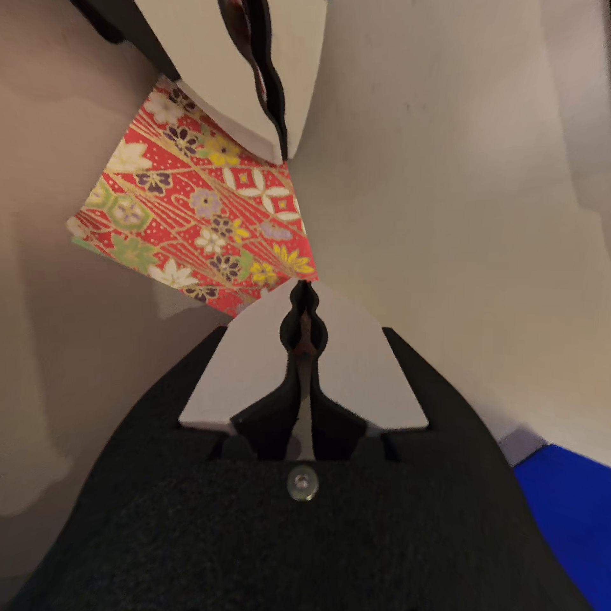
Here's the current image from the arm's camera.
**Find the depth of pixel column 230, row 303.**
approximately 0.137 m

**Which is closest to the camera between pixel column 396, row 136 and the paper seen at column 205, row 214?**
the paper seen at column 205, row 214

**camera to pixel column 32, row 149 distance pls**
approximately 0.111 m

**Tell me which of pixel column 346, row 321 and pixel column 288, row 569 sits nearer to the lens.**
pixel column 288, row 569

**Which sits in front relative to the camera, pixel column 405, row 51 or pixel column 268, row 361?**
pixel column 268, row 361

